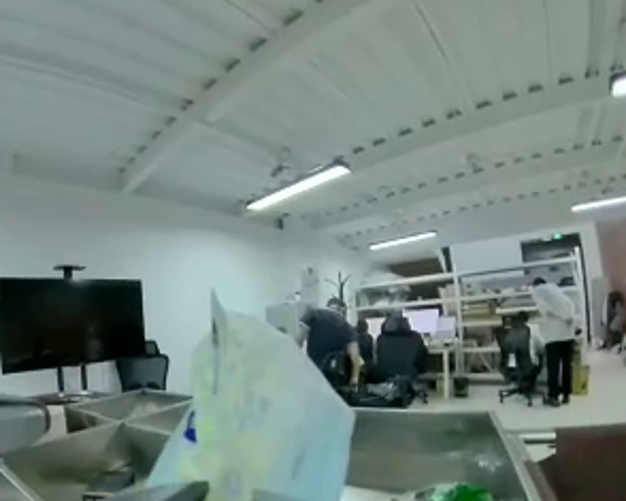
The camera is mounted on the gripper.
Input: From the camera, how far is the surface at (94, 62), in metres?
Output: ~1.668 m
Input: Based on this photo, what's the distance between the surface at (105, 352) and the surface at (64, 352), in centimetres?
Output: ~35.7 cm
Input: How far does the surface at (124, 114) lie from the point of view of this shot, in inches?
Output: ~87.0 in
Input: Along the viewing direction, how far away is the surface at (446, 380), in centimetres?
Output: ~434.0 cm
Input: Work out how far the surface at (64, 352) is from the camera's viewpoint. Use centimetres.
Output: ~187.5 cm
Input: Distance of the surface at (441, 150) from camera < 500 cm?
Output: yes
